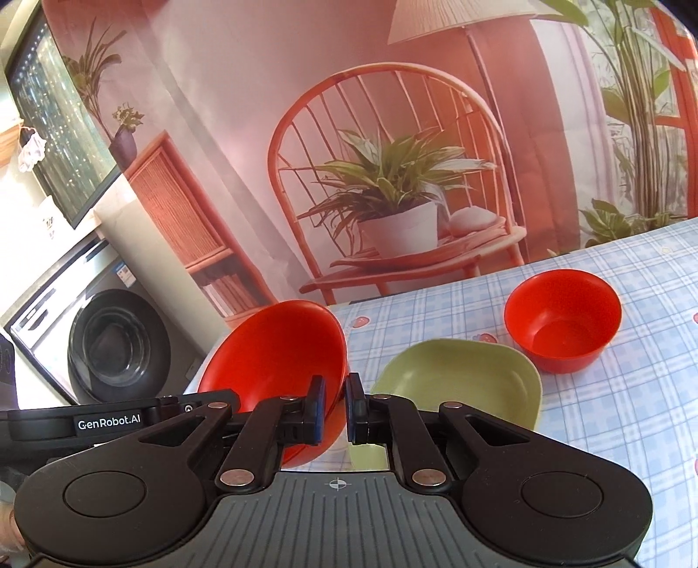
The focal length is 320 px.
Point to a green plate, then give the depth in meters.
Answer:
(463, 380), 0.268 meters

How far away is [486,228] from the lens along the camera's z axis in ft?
1.688

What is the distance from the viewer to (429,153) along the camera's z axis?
45.3cm

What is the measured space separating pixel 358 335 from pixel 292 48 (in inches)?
17.50

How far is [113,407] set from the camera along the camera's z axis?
0.125m

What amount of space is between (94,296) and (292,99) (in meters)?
1.104

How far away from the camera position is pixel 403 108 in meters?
0.416

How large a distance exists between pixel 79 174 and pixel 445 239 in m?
1.642

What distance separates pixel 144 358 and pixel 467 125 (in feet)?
4.501

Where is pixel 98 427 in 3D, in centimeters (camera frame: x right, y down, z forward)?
(-10.7, 5.5, 11.2)

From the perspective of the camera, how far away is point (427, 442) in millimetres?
68

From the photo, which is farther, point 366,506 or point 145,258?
point 145,258

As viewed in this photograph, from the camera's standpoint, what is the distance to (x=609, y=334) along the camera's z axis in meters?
0.202

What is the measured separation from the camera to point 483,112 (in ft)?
1.270

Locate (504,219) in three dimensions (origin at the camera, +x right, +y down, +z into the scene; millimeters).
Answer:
(296, -148, 498)

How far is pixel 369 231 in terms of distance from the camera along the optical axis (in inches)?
22.47

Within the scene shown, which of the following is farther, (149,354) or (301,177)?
(149,354)

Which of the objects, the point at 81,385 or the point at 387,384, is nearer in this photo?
the point at 387,384
